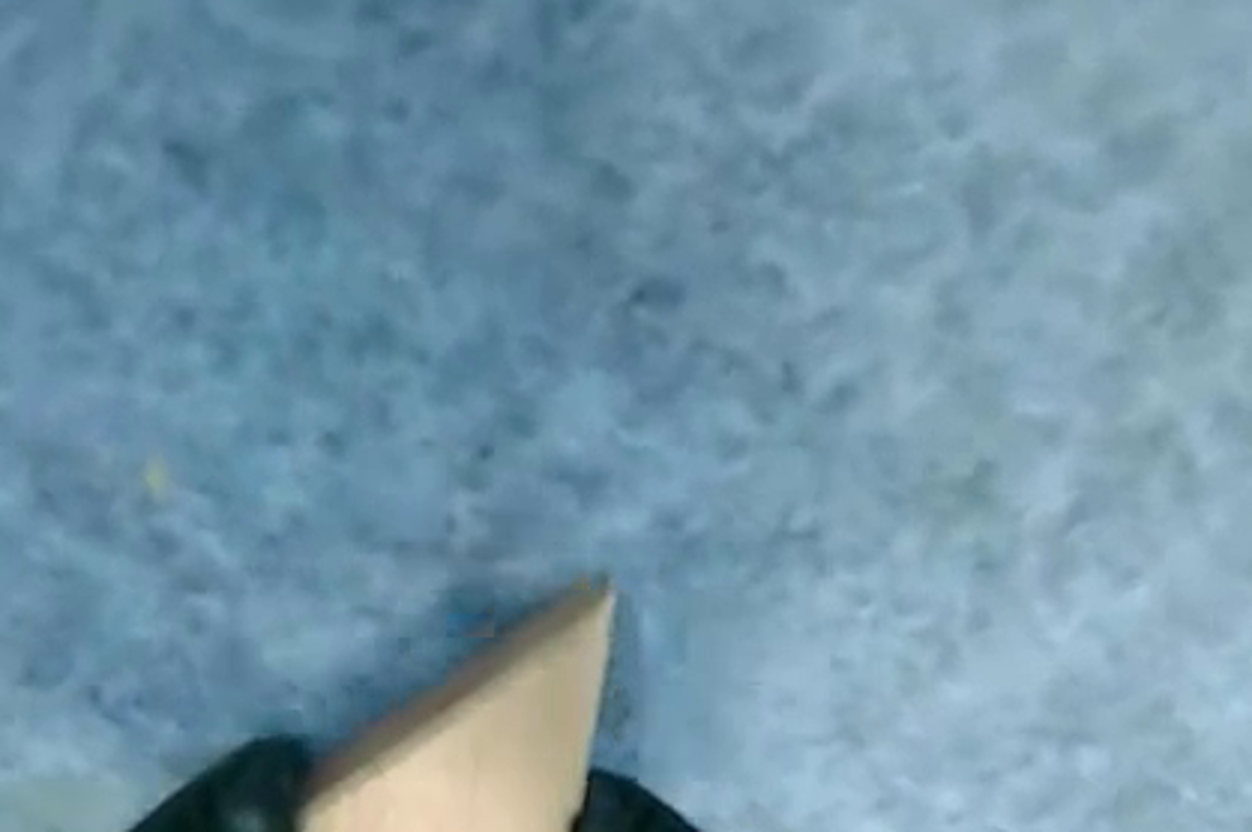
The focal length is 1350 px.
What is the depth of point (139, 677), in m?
0.114
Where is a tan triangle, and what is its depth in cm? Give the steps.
Position in the image: (435, 818)
Endpoints: (316, 783), (567, 824)
Apparent size = sqrt((567 - 316)^2 + (824 - 783)^2) = 254 px
Real size: about 2.1 cm
Depth = focal length * real size / apparent size = 1350 * 2.1 / 254 = 11.2 cm
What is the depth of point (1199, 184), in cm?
9.7
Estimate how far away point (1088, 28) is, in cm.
9.3
